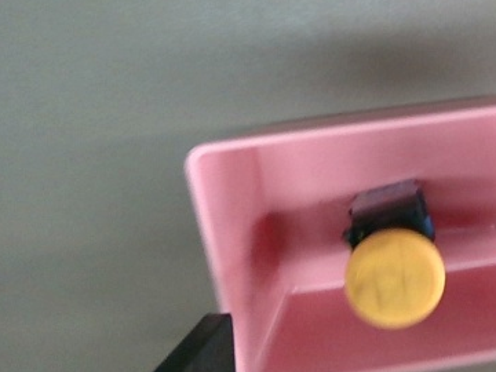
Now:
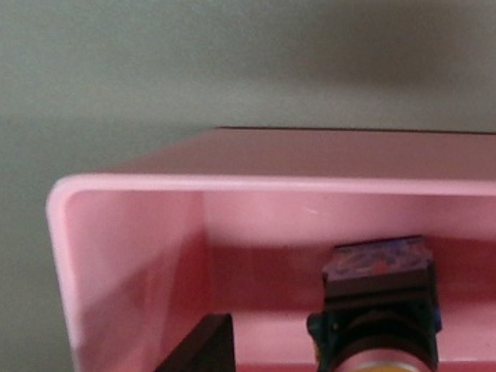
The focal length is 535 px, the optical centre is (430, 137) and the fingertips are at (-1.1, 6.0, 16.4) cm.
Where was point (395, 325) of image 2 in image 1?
[398, 223]
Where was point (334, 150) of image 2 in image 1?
[345, 118]
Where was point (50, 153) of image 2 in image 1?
[161, 159]
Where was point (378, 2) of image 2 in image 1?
[357, 24]
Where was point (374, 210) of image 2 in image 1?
[378, 159]
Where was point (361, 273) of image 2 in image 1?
[374, 202]
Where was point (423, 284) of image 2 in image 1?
[414, 201]
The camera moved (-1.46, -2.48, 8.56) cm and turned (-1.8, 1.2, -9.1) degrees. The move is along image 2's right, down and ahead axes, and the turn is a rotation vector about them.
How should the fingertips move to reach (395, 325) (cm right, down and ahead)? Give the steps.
Match in image 1: (398, 223)
Lens distortion: small
Corrected for the turn = (398, 223) rotated by (1.8, -1.2, 9.1) degrees = (375, 199)
Shift in y = 199 − 325 = -126 px
Pixels from centre = 199 − 137 = 62 px
Depth = (focal length × move down − pixels from centre × move ahead) / shift = (535 × (-2.48) − 62 × 8.56) / (-126) = (-1326.8 − 530.72) / (-126) = -1857.52 / (-126) = 14.7 cm
Right of the camera = (x − centre x) × depth / focal length = (395 − 430) × 14.7 / 535 = -1.0 cm
Down from the camera = (y − centre y) × depth / focal length = (325 − 137) × 14.7 / 535 = 5.2 cm
From the fingertips = (right, down, depth) − fingertips = (-1.0, 5.2, 14.7) − (-1.1, 6.0, 16.4) = (0.1, -0.8, -1.7) cm
Between the fingers? yes
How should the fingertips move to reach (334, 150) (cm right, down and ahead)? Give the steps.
Match in image 1: (345, 118)
Lens distortion: small
Corrected for the turn = (345, 118) rotated by (1.8, -1.2, 9.1) degrees = (339, 87)
Shift in y = 87 − 150 = -63 px
Pixels from centre = 87 − 137 = -50 px
Depth = (focal length × move down − pixels from centre × move ahead) / shift = (535 × (-2.48) − (-50) × 8.56) / (-63) = (-1326.8 − (-428)) / (-63) = -898.8 / (-63) = 14.3 cm
Right of the camera = (x − centre x) × depth / focal length = (334 − 430) × 14.3 / 535 = -2.6 cm
Down from the camera = (y − centre y) × depth / focal length = (150 − 137) × 14.3 / 535 = 0.3 cm
From the fingertips = (right, down, depth) − fingertips = (-2.6, 0.3, 14.3) − (-1.1, 6.0, 16.4) = (-1.5, -5.7, -2.1) cm
Between the fingers? no
